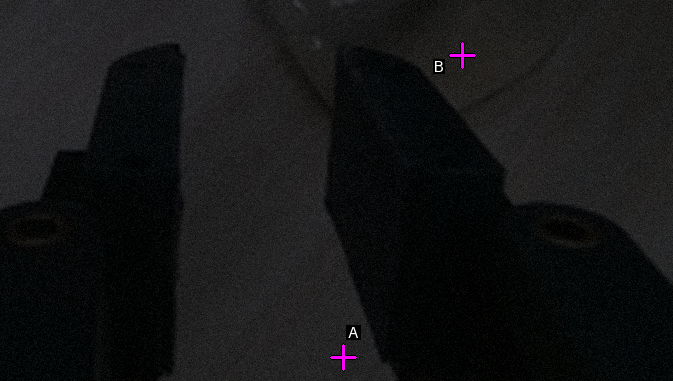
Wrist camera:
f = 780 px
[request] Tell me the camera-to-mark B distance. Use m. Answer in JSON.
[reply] {"estimate_m": 0.202}
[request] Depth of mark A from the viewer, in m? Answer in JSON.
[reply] {"estimate_m": 0.183}
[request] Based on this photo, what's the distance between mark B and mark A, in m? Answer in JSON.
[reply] {"estimate_m": 0.080}
